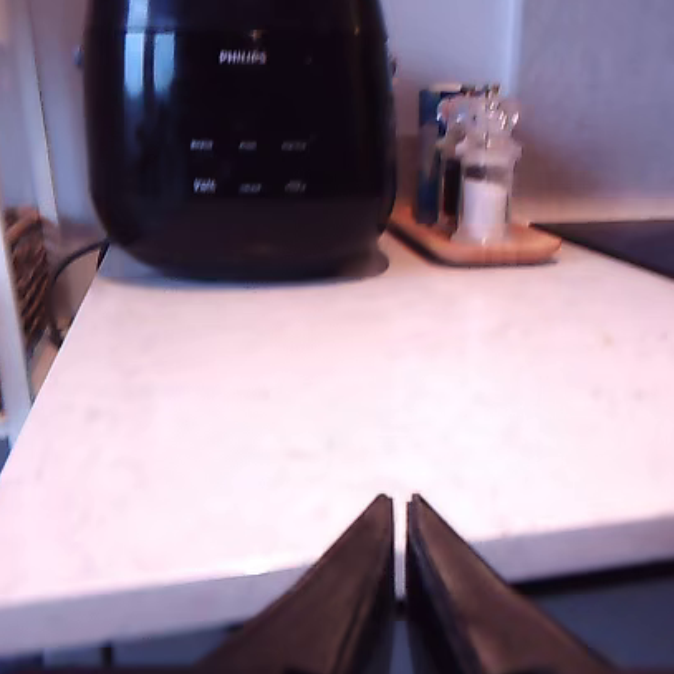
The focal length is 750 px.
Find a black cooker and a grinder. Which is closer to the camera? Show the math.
Black cooker: at (239, 116), depth ~ 50.3 cm
Grinder: at (484, 164), depth ~ 64.6 cm
Compare the depths: 50.3 < 64.6
Answer: black cooker
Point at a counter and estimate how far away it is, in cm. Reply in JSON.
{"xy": [393, 408], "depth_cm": 34.7}
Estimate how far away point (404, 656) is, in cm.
24.1
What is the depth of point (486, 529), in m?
0.252
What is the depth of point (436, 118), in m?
0.752
